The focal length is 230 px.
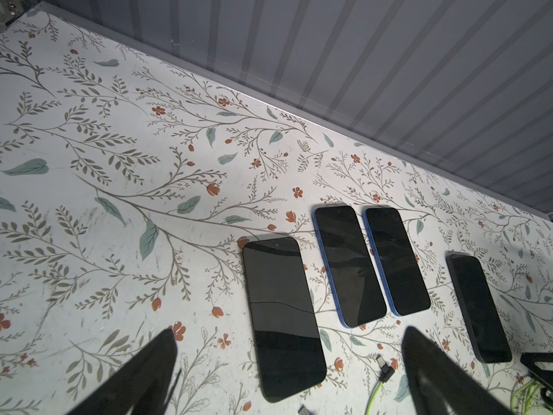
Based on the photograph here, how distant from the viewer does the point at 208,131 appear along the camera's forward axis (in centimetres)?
32.8

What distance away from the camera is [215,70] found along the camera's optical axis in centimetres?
40.6

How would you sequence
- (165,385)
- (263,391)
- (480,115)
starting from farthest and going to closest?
(480,115)
(263,391)
(165,385)

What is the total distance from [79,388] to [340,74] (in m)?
0.469

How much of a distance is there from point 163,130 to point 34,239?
165 millimetres

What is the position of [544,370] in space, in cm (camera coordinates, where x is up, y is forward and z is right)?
(-20.7, 29.7, 36.3)

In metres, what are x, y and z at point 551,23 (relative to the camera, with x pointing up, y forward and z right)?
(0.227, 0.289, 0.361)

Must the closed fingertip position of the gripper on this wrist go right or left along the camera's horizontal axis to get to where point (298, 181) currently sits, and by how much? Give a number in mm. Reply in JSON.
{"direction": "right", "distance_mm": 29}

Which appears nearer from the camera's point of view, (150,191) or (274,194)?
(150,191)

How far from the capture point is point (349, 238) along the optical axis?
1.048ft

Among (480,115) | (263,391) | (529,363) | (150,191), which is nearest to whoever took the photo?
(263,391)

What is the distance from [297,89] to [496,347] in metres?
0.491

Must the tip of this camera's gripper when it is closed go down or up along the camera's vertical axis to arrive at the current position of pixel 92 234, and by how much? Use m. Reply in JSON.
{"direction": "up", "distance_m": 0.026}

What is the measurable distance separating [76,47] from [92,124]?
12.2cm

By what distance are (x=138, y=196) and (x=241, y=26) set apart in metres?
0.273

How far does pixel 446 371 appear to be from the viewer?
68 mm

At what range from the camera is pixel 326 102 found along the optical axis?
429 millimetres

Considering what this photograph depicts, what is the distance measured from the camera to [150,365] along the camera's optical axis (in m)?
0.079

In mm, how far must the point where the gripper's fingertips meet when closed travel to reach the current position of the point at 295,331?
170

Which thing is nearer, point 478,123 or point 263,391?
point 263,391

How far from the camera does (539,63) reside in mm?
326

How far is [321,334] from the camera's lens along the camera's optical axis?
0.261 m

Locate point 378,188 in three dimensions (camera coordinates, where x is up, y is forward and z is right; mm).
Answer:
(30, 395, 178)

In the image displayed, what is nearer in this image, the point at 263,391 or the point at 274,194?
the point at 263,391

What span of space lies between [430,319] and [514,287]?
0.775ft

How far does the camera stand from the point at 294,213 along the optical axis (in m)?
0.318

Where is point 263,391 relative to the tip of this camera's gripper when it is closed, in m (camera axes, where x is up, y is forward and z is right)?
(-0.109, 0.121, -0.017)
